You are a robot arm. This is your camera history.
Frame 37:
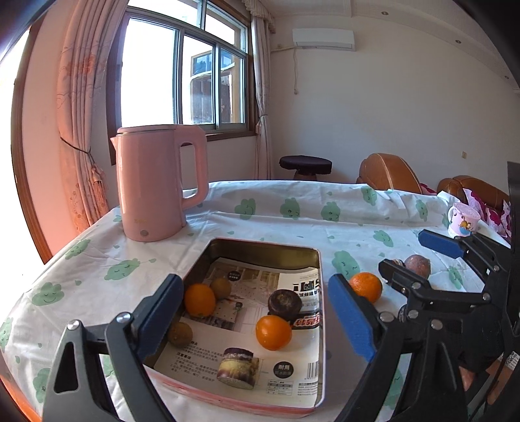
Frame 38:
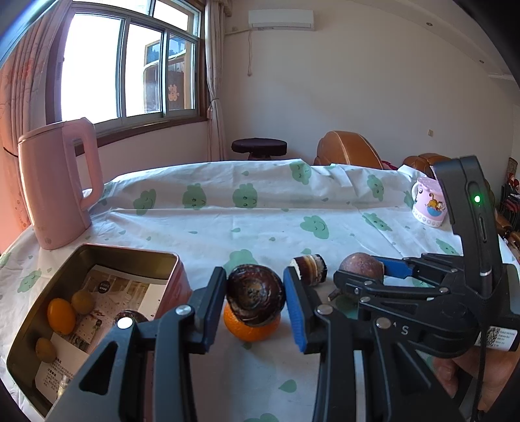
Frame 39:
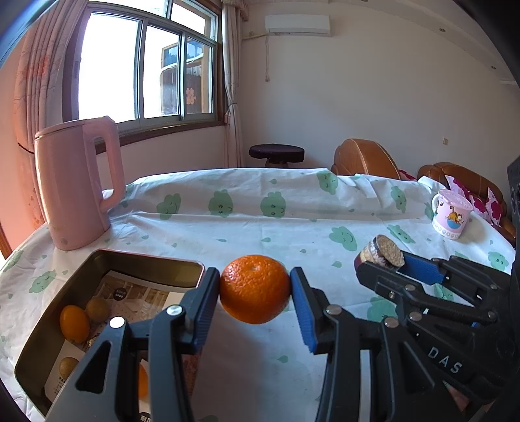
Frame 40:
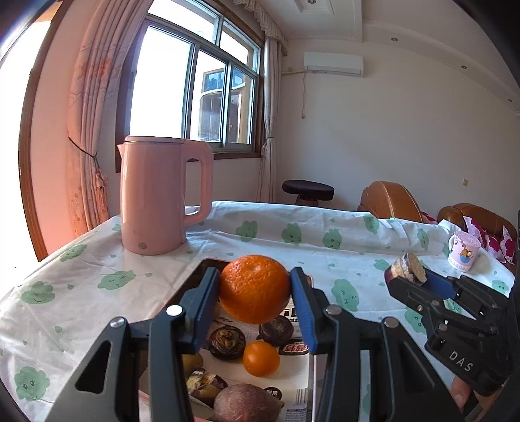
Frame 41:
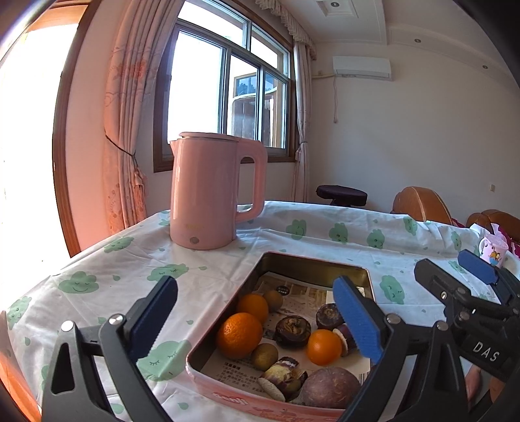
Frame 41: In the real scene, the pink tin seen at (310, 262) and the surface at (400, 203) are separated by 75.2in, point to point.
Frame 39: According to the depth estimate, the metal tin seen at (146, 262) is 7.2in from the camera.
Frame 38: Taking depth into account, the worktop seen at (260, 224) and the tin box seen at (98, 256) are 9.3in apart.
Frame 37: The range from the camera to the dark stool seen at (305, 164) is 77.3in.
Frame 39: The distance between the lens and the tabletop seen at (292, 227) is 12.4in.
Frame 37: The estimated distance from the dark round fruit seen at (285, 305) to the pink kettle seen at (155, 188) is 11.2in.
